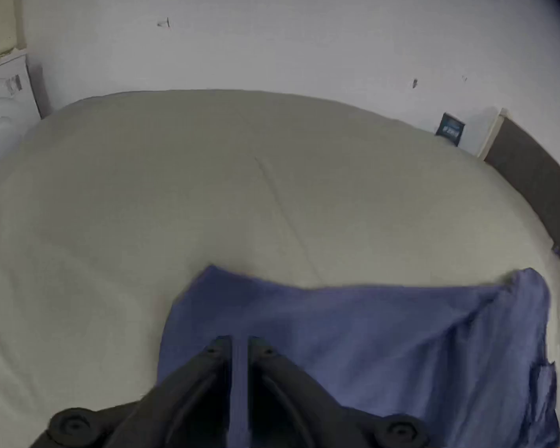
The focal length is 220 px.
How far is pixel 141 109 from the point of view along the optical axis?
1.504 feet

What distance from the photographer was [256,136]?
0.377 meters

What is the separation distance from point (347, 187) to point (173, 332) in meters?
0.273

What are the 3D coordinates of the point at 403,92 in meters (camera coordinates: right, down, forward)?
(0.518, -0.536, 0.736)

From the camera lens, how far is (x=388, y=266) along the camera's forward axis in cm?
21.8

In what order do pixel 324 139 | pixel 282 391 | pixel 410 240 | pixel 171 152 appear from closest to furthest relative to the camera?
pixel 282 391, pixel 410 240, pixel 171 152, pixel 324 139

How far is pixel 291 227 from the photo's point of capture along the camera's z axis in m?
0.231

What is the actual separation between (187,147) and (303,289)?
276 mm

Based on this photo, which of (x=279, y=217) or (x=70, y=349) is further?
(x=279, y=217)

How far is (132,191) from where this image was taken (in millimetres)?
234

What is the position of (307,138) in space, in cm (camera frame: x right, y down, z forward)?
(5.6, -16.2, 40.8)

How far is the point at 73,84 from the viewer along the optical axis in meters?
0.538

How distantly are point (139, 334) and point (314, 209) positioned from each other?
215 mm

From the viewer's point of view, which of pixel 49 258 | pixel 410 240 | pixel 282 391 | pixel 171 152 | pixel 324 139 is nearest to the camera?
pixel 282 391

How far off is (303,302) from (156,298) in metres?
0.119

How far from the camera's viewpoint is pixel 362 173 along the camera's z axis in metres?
0.345

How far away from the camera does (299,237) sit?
223mm

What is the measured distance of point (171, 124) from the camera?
0.388 m

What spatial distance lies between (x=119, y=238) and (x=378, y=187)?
0.348 m

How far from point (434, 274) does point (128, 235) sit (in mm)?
341

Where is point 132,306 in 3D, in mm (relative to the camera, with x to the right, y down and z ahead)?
(-116, 65, 142)

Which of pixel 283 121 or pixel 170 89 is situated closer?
pixel 283 121

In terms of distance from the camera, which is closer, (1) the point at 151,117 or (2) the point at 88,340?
(2) the point at 88,340
